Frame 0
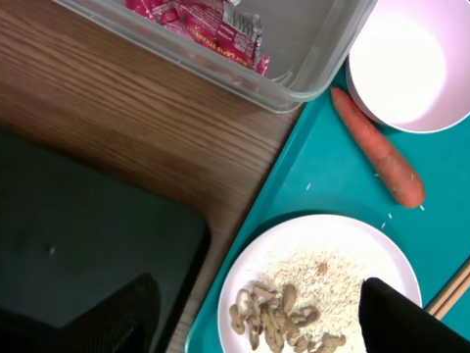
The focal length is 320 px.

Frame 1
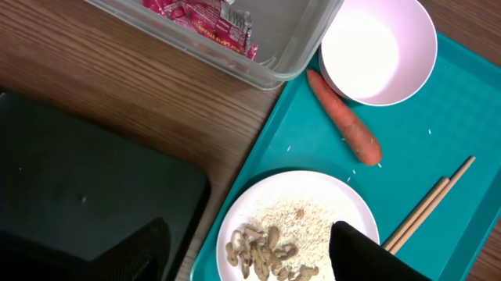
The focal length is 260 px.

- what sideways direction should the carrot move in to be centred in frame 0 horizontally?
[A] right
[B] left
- [B] left
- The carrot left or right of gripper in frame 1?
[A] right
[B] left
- [A] right
